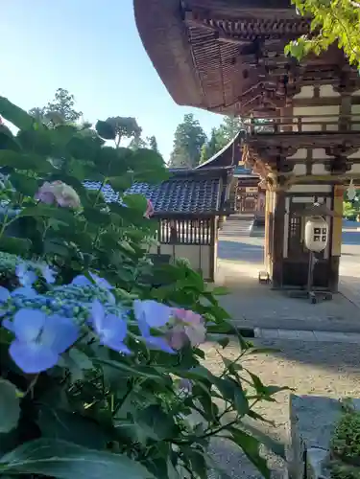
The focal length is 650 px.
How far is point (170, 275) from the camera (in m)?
0.480
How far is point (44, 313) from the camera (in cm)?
44.4
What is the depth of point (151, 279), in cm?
48.2
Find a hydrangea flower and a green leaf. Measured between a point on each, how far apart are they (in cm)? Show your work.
Hydrangea flower: at (39, 339), depth: about 44.3 cm
Green leaf: at (71, 428), depth: about 45.0 cm
Gap in the image plane: about 6.6 cm
Depth gap = 45.0 - 44.3 = 0.7 cm
Distance = sqrt(gap in the image plane^2 + depth gap^2) = sqrt(6.6^2 + 0.7^2) = 6.6 cm
